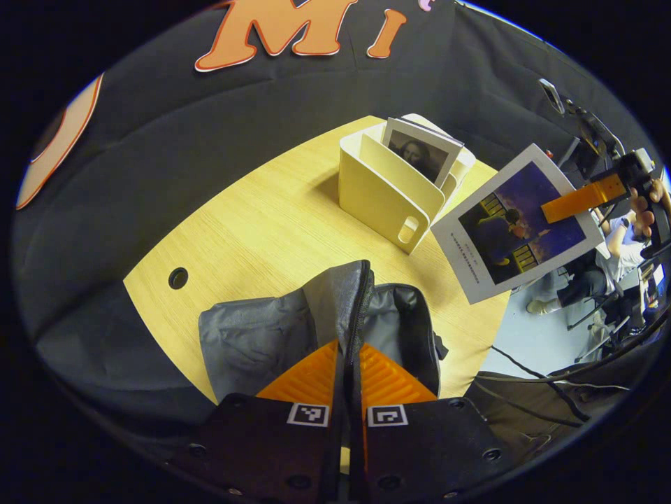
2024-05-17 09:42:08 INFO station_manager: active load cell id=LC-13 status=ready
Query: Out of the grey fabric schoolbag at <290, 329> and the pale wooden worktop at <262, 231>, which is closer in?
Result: The grey fabric schoolbag.
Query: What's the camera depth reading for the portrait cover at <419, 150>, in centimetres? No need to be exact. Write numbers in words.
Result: Forty-one centimetres.
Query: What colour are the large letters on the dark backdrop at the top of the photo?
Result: Orange
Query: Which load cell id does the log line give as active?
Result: The active load cell id is LC-13.
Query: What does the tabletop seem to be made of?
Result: Light wood or wood laminate
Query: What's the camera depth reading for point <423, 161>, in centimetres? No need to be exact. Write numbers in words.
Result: Forty-two centimetres.
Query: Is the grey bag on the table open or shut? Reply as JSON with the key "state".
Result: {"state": "open"}
